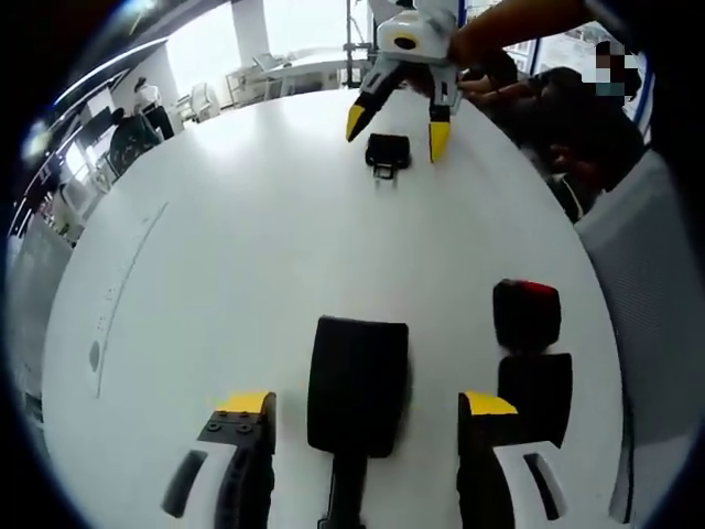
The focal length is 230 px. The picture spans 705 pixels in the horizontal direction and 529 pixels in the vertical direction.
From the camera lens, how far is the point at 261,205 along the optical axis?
0.222m

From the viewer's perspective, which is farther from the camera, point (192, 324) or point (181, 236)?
point (181, 236)

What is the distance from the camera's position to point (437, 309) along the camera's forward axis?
16.3 centimetres

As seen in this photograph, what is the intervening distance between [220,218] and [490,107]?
105.4 cm

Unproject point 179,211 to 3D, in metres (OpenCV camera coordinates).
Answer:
(-0.252, -0.096, 0.234)

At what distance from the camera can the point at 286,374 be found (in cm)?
14.1

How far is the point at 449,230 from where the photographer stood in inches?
7.84

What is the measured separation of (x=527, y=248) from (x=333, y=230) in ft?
0.626

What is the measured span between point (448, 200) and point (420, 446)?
221 mm

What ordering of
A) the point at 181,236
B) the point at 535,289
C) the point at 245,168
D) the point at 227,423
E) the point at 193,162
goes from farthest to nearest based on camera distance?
the point at 193,162
the point at 245,168
the point at 181,236
the point at 535,289
the point at 227,423

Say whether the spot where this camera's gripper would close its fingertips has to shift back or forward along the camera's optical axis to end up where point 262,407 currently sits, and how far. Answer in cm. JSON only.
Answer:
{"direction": "back", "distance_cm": 3.2}

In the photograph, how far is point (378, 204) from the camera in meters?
0.217

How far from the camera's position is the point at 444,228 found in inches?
7.91

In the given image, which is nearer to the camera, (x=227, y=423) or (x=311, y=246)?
(x=227, y=423)

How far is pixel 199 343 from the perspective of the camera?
0.492ft

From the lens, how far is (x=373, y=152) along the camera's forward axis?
229mm

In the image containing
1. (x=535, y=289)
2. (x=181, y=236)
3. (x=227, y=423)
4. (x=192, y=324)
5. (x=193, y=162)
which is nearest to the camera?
(x=227, y=423)

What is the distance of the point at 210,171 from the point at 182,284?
209 mm

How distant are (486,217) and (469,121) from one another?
307 millimetres

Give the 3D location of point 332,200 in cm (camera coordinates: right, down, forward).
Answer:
(-3.1, -8.1, 22.1)

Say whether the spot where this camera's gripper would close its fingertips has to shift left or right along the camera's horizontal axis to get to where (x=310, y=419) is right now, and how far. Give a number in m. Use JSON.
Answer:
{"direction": "left", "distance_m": 0.032}

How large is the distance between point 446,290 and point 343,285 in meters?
0.079

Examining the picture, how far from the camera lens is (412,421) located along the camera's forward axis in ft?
0.410

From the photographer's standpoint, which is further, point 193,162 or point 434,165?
point 193,162

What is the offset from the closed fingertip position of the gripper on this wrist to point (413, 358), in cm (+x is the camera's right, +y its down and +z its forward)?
(3.0, -0.7, 3.0)

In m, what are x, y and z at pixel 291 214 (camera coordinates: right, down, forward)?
(-0.070, -0.065, 0.213)

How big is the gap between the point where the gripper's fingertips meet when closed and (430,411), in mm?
48
